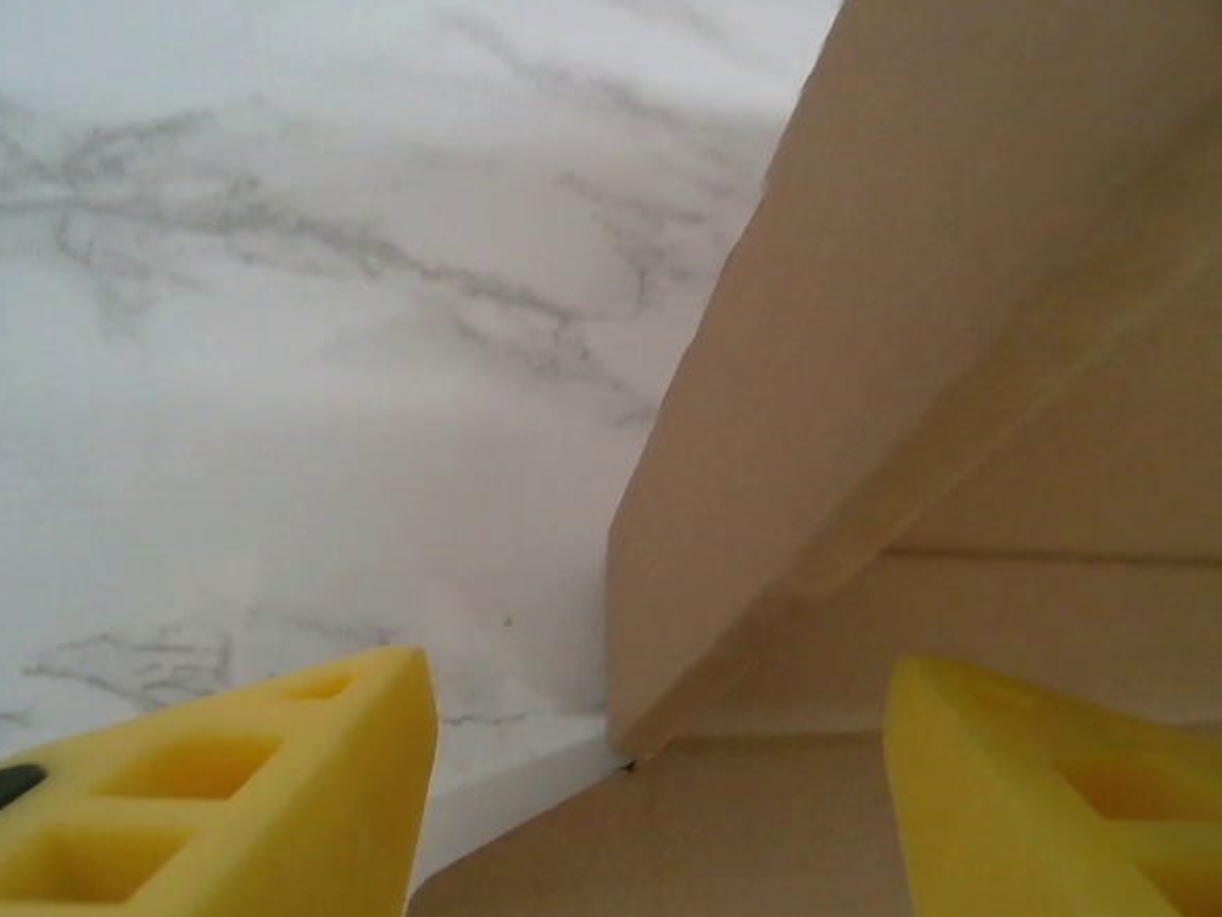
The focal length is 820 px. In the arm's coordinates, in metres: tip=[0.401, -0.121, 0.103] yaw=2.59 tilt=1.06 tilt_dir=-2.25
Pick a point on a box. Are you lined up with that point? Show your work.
Box: pixel (995, 416)
Spot straight below the gripper: (567, 791)
Offset right in the picture ≈ 0.017 m
Offset up in the picture ≈ 0.013 m
Picture right, in the arm's axes = (cos(yaw), sin(yaw)) = (cos(2.59), sin(2.59)) = (-0.852, 0.524)
Picture up, in the arm's axes = (-sin(yaw), cos(yaw)) = (-0.524, -0.852)
Move = offset right · picture right + offset up · picture up = 0.017 · (-0.852, 0.524) + 0.013 · (-0.524, -0.852) = (-0.021, -0.002) m
Goal = tip + move = (0.401, -0.121) + (-0.021, -0.002) = (0.380, -0.123) m
Length of the move = √((-0.021)² + (-0.002)²) = 0.021 m
Lined up (within 0.02 m)? 0.021 ≥ 0.02, so no
